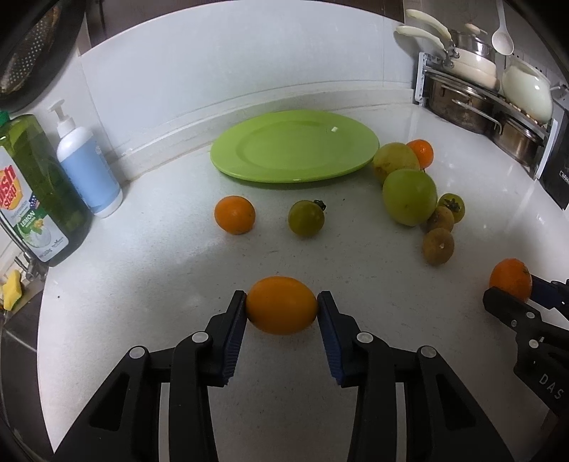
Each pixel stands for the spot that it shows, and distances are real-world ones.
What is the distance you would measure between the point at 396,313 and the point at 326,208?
10.9cm

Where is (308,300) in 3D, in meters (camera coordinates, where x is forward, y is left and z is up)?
(0.103, -0.013, -0.029)

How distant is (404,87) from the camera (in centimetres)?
41.1

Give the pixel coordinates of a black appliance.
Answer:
(558, 171)

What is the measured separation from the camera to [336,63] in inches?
12.51

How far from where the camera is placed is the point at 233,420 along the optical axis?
0.306 feet

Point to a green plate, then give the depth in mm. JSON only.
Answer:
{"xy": [293, 146], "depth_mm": 270}

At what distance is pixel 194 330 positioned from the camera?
0.133 m

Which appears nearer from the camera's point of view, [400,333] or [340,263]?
[400,333]

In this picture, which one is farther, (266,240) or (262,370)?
(266,240)

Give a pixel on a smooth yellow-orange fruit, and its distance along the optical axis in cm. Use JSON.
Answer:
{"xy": [281, 307], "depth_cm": 9.8}

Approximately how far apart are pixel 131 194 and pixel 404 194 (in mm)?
336

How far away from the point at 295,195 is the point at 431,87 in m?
0.542

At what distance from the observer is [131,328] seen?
13.4cm

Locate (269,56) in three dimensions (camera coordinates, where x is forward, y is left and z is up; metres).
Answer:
(0.267, 0.022, 0.309)

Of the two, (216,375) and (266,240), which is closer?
(216,375)

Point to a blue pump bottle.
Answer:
[87,171]

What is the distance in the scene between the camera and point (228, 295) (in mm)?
149

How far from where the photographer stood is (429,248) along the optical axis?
0.137 metres

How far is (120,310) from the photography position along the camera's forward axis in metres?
0.145

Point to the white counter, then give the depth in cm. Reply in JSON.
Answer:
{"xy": [160, 284], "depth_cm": 15.9}

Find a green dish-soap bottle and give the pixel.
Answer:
[32,188]

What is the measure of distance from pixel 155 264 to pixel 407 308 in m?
0.206
